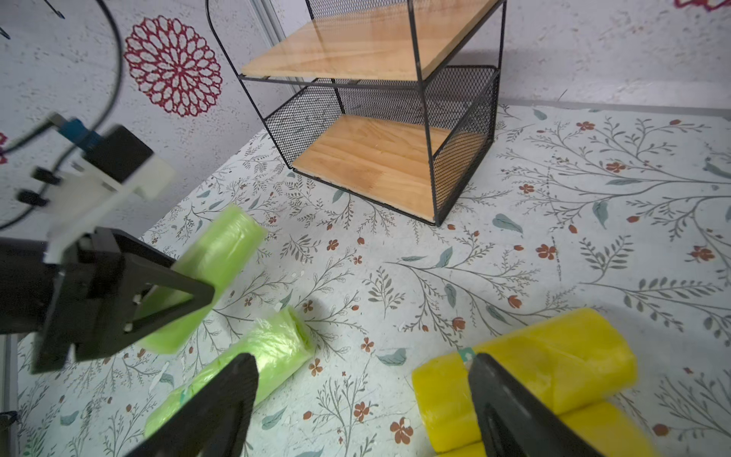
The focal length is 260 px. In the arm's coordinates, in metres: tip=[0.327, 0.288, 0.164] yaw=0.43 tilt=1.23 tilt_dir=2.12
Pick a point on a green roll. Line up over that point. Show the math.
Green roll: at (214, 261)
Where the gripper would land: (424, 428)
Gap right in the image: about -0.146 m
Gap up in the image: about 0.098 m
Image right, in the arm's axes = (cos(yaw), sin(yaw)) = (cos(0.43), sin(0.43)) = (0.909, 0.417)
Image up, in the arm's axes = (-sin(yaw), cos(yaw)) = (-0.417, 0.909)
Move = gap right * image right + gap up * image up = -0.146 * (0.909, 0.417) + 0.098 * (-0.417, 0.909) = (-0.174, 0.028) m
New position = tip + move = (0.327, 0.288) + (-0.174, 0.028) = (0.153, 0.316) m
Distance to move = sqrt((-0.174)^2 + 0.028^2) = 0.176 m
Lined up before moving (within 0.02 m)? 0.176 >= 0.02, so no
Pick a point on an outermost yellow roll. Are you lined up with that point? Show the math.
Outermost yellow roll: at (569, 357)
Where the gripper would land: (424, 428)
Gap right in the image: about 0.103 m
Gap up in the image: about 0.025 m
Image right, in the arm's axes = (cos(yaw), sin(yaw)) = (cos(0.43), sin(0.43)) = (0.909, 0.417)
Image up, in the arm's axes = (-sin(yaw), cos(yaw)) = (-0.417, 0.909)
Move = gap right * image right + gap up * image up = 0.103 * (0.909, 0.417) + 0.025 * (-0.417, 0.909) = (0.083, 0.066) m
New position = tip + move = (0.327, 0.288) + (0.083, 0.066) = (0.410, 0.354) m
Distance to move = sqrt(0.083^2 + 0.066^2) = 0.106 m
Lined up (within 0.02 m)? 0.106 >= 0.02, so no
